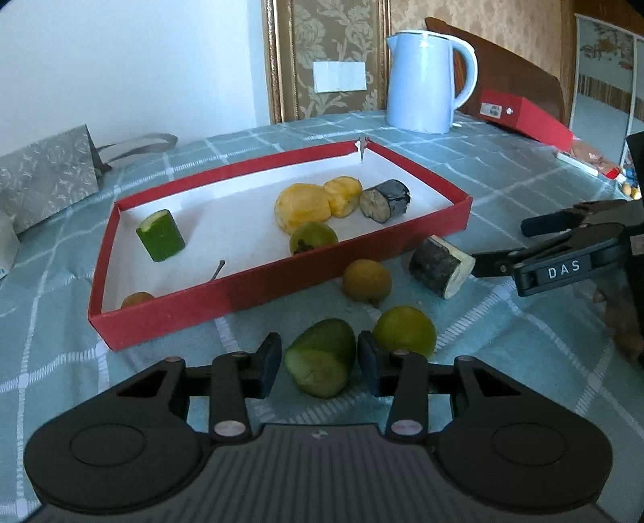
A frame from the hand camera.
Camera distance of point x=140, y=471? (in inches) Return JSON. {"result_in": 1.6}
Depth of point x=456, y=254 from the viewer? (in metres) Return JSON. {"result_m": 0.182}
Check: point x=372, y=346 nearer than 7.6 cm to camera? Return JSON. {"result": false}
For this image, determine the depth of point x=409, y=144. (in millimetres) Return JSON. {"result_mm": 480}
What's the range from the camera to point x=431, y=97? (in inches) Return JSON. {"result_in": 20.7}
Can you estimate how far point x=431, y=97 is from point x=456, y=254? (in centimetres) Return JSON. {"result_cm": 50.8}
